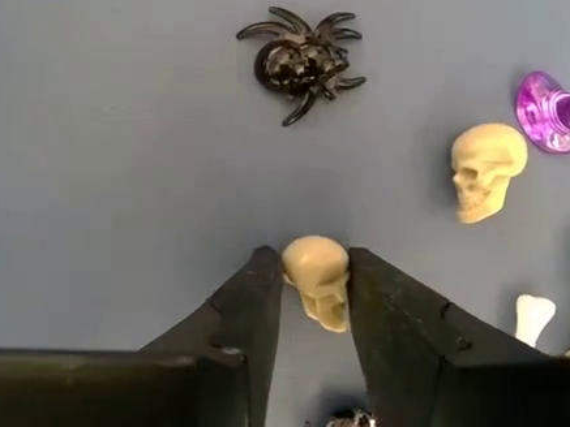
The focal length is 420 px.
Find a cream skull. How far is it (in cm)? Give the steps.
Position in the image: (489, 147)
Edge pixels: (489, 124), (489, 215)
Apparent span = 215 − 124 = 91 px
Actual span ≈ 2.2 cm
Depth = focal length × actual span ÷ apparent span = 420 × 2.2 ÷ 91 = 10.2 cm
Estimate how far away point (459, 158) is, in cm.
10.3
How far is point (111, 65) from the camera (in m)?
0.099
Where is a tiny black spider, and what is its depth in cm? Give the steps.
Position in the image: (301, 63)
Edge pixels: (257, 79), (347, 29)
Apparent span = √((347 − 257)² + (79 − 29)²) = 103 px
Actual span ≈ 2.5 cm
Depth = focal length × actual span ÷ apparent span = 420 × 2.5 ÷ 103 = 10.2 cm
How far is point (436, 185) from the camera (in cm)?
11.1
